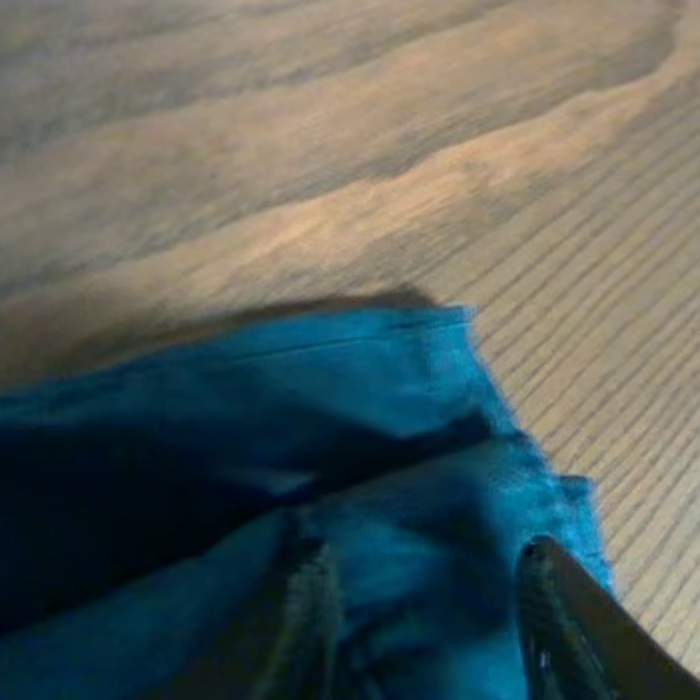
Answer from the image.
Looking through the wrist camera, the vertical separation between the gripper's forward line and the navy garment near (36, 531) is 0.3 inches up.
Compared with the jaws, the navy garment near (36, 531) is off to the left.
